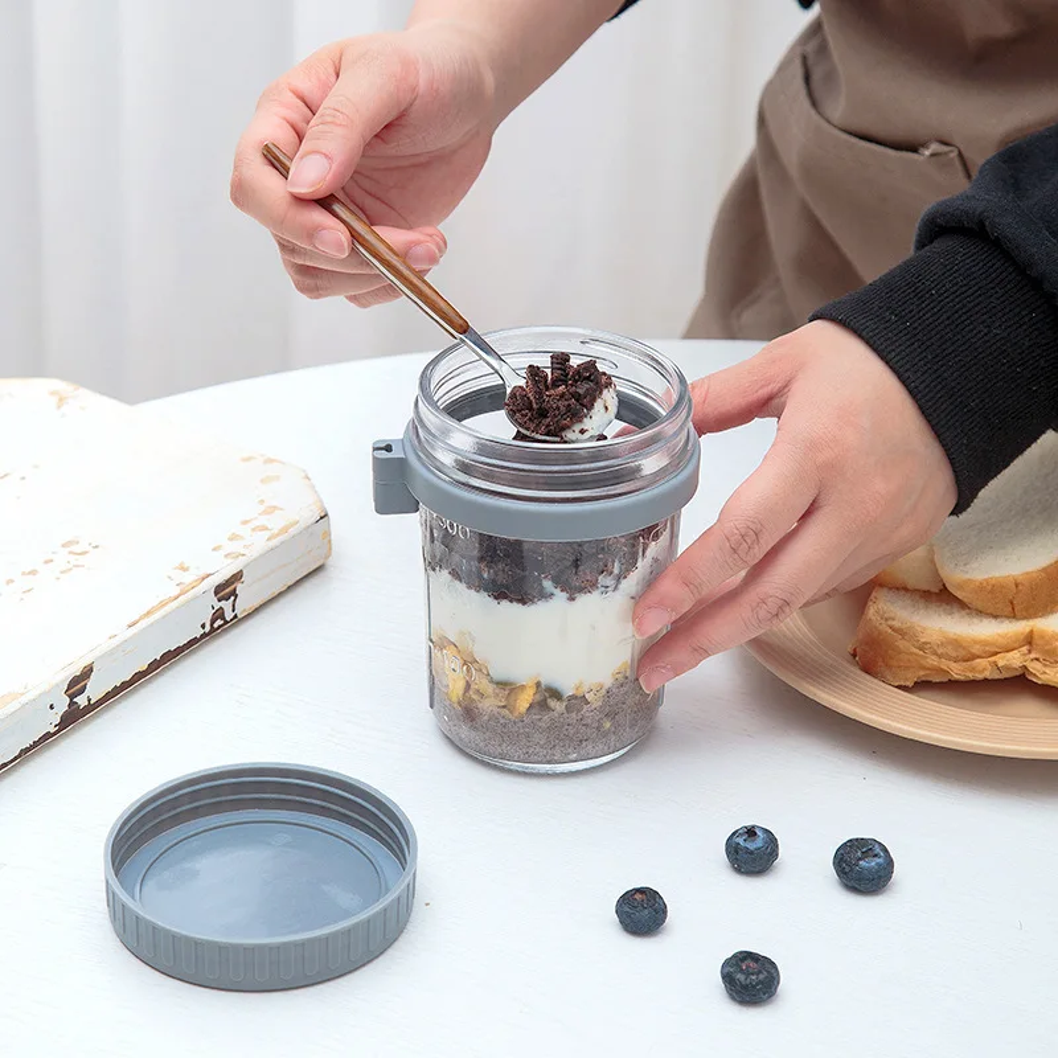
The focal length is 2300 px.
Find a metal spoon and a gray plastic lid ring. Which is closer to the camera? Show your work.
Metal spoon: at (411, 286), depth: about 75.3 cm
Gray plastic lid ring: at (261, 877), depth: about 66.3 cm
Compare the depths: 66.3 < 75.3
Closer: gray plastic lid ring
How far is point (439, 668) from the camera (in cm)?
73.0
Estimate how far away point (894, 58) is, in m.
0.984
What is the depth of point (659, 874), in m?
0.682
